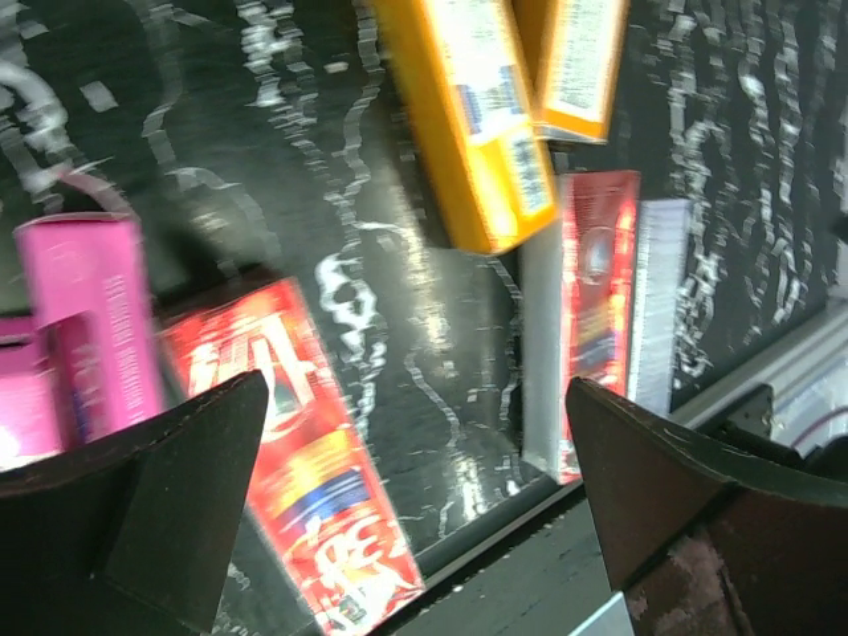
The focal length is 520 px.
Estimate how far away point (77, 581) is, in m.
0.068
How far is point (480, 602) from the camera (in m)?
0.370
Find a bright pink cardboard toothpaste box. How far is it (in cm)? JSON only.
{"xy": [84, 259], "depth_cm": 17.6}
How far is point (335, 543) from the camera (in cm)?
25.4
